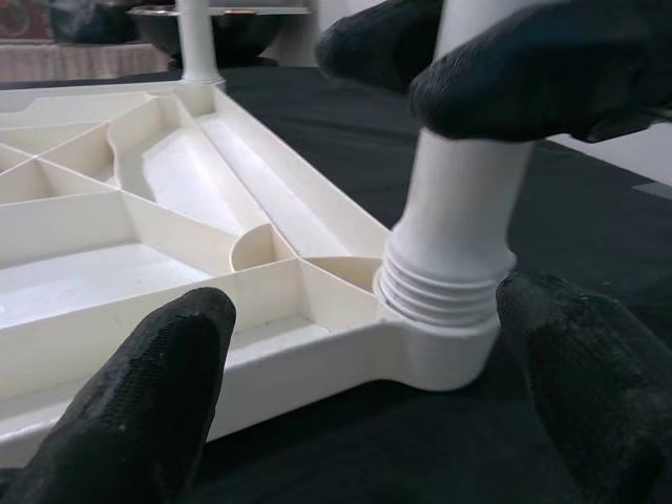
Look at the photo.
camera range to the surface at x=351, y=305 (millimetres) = 194
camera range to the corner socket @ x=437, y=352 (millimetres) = 177
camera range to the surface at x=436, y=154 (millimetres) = 149
